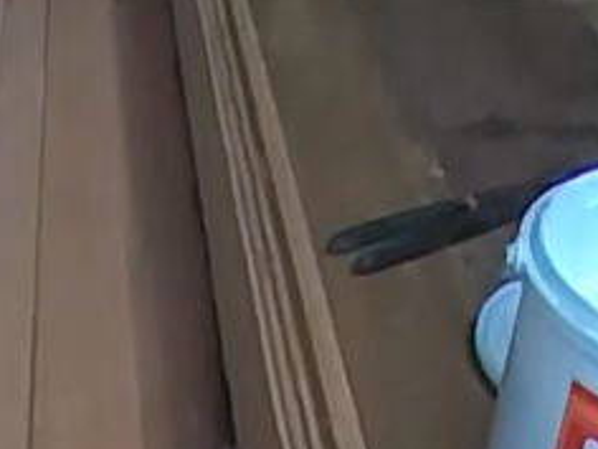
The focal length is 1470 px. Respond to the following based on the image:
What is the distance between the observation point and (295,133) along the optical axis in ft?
3.922

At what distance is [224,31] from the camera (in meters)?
1.027

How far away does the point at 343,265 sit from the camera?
3.246 ft

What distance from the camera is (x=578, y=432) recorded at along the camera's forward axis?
59.8 cm

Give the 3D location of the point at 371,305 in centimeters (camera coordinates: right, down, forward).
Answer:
(4.8, 5.3, 96.9)

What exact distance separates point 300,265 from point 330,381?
0.383 ft

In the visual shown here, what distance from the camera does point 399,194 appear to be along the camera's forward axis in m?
1.052

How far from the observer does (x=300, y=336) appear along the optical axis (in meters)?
0.706

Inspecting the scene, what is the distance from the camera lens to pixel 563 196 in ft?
2.277

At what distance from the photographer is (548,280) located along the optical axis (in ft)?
2.029

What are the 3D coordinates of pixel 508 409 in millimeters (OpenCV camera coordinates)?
(96, 85, 671)

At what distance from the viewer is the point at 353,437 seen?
62.9 centimetres

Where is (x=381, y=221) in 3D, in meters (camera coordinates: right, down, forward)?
(0.057, -0.002, 1.028)
